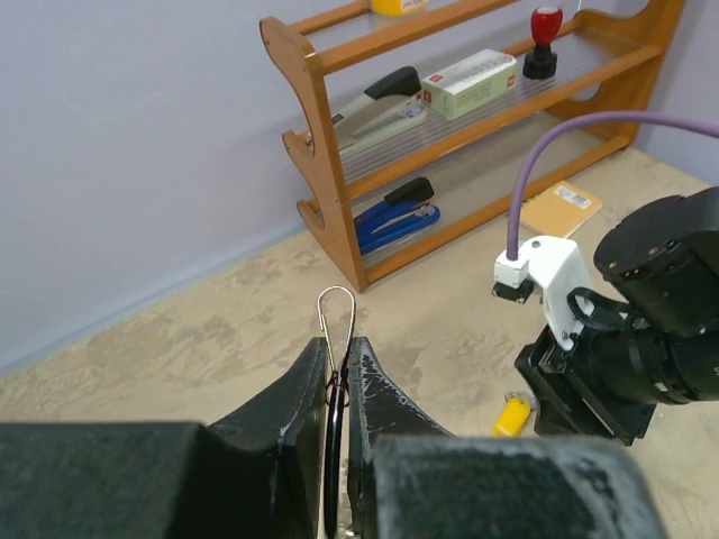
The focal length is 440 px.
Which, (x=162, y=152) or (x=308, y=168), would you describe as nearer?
(x=308, y=168)

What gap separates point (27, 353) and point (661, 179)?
91.4cm

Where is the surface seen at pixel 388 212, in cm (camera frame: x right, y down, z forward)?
(3.1, -8.1, 58.4)

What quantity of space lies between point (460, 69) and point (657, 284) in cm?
40.3

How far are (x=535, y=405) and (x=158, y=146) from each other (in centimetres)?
51.4

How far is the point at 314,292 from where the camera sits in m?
0.576

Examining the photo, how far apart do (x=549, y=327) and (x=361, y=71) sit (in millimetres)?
432

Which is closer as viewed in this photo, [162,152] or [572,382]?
[572,382]

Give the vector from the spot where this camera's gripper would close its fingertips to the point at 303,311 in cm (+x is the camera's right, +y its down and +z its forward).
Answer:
(-7.0, 2.4, 41.0)

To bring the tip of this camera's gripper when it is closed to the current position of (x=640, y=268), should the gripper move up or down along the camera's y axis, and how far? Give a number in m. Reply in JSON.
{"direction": "up", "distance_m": 0.027}

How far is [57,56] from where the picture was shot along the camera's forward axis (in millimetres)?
426

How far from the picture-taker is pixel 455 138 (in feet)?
1.599

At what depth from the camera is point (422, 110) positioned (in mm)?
531

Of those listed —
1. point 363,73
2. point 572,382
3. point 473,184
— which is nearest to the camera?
point 572,382

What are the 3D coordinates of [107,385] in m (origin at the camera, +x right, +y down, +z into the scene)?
(-0.312, 0.136, 0.524)

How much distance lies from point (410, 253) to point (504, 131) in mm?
335

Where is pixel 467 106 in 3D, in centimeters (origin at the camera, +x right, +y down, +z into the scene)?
(12.2, -19.9, 51.8)

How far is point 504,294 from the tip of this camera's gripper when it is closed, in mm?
196

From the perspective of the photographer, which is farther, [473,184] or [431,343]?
[473,184]

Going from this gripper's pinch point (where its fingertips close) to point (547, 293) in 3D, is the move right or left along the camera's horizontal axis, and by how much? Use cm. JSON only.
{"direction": "right", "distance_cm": 12.8}

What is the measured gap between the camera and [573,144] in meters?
0.703

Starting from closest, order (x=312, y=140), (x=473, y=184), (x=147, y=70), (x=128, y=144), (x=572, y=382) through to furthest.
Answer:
(x=572, y=382) → (x=312, y=140) → (x=147, y=70) → (x=128, y=144) → (x=473, y=184)

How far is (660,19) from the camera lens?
54.3cm

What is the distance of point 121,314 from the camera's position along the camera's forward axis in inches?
23.73

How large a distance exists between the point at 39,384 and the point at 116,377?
0.102m

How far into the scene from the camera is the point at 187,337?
55.7 centimetres

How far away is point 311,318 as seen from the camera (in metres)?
0.548
